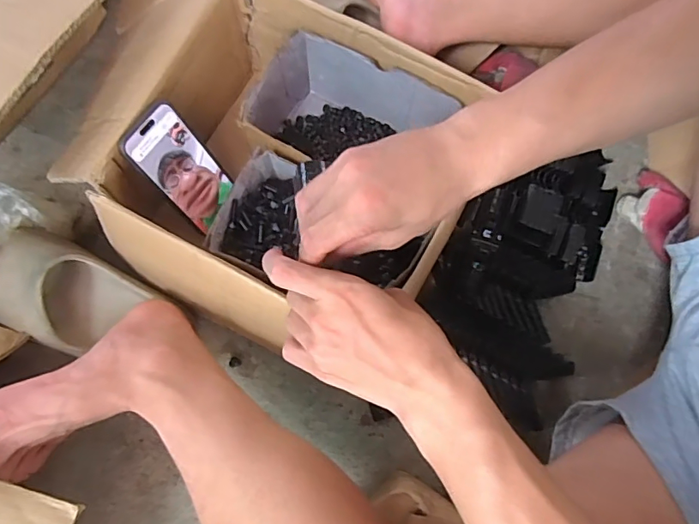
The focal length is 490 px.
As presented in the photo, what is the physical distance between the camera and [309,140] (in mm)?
627

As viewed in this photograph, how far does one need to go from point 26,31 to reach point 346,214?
0.399 metres

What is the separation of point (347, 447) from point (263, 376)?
0.397 feet

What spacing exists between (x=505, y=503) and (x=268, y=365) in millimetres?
328

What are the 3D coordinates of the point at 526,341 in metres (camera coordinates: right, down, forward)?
(0.192, 0.088, 0.532)

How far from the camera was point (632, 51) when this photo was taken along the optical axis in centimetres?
31.3

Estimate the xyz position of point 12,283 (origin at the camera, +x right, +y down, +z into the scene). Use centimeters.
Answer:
(-34.1, 2.2, 48.3)

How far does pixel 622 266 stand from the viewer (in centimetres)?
60.7

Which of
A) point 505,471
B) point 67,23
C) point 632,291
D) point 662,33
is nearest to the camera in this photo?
point 505,471

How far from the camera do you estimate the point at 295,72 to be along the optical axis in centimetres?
59.7

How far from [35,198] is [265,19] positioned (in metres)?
0.335

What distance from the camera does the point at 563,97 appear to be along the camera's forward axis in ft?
1.056

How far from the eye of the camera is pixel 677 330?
1.571 ft

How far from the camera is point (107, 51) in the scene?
652 millimetres

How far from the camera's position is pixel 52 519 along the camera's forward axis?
1.203ft

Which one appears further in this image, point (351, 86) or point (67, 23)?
point (351, 86)

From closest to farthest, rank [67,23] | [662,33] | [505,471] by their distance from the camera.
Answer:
[505,471], [662,33], [67,23]

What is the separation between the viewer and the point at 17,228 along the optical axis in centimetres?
53.2

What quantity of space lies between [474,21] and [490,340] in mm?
362

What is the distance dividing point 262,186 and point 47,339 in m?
0.268

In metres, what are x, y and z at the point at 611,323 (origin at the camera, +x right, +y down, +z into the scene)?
(0.307, 0.074, 0.578)

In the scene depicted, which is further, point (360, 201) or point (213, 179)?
point (213, 179)

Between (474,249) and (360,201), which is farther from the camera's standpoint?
(474,249)
